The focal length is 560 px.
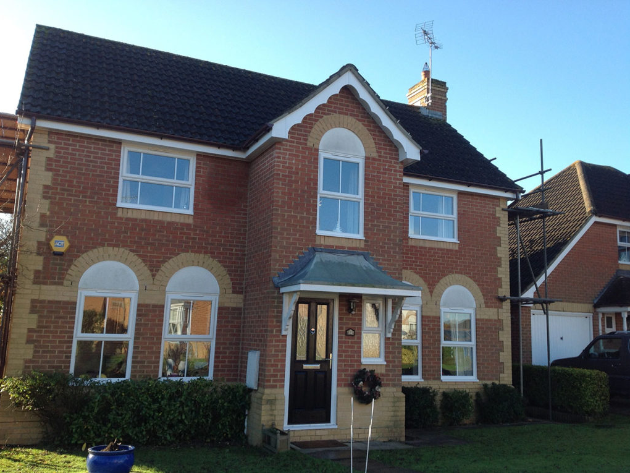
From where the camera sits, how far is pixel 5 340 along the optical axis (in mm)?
10094

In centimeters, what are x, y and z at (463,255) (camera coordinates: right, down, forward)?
(383, 49, 1451)

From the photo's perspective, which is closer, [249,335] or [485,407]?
[249,335]

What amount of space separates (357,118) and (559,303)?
9.61 meters

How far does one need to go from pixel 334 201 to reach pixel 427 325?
14.3ft

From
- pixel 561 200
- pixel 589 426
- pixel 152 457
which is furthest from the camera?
pixel 561 200

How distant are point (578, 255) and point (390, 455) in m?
11.4

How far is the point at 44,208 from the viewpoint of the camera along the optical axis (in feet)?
34.7

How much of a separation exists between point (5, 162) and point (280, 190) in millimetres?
5911

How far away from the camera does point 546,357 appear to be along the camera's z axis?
16.9 metres

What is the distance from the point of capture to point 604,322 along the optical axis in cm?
1808

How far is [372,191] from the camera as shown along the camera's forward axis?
11812 mm

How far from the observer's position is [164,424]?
32.4 ft

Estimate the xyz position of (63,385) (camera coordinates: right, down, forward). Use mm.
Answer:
(-4265, 2529, 9570)

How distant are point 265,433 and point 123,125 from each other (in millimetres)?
6509

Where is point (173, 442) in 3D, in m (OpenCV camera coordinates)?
(-2.52, 3.66, 10.03)

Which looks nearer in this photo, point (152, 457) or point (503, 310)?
point (152, 457)

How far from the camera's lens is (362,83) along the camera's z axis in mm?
11648

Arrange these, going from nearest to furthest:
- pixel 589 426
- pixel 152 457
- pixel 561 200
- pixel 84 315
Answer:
1. pixel 152 457
2. pixel 84 315
3. pixel 589 426
4. pixel 561 200

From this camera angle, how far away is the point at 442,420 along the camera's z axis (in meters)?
13.4

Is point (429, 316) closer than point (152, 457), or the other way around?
point (152, 457)

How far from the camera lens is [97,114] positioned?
36.6 feet

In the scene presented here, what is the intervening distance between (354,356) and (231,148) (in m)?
5.04
